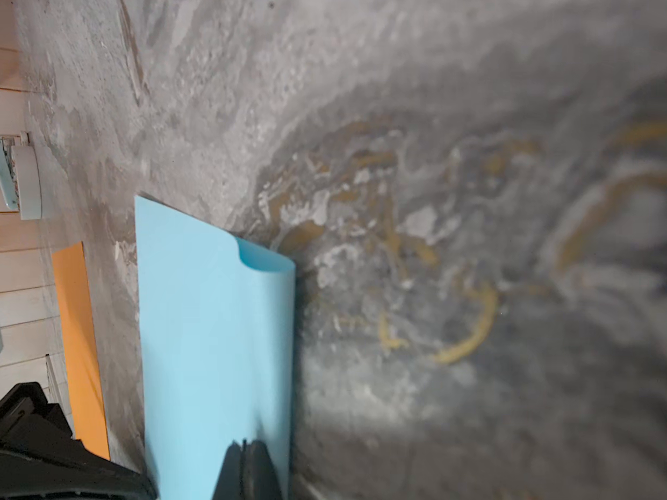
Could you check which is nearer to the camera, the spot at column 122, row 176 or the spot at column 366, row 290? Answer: The spot at column 366, row 290, I think.
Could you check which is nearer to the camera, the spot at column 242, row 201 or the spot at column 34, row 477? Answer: The spot at column 242, row 201, I think.
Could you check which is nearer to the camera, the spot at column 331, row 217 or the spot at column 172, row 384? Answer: The spot at column 331, row 217, I think.
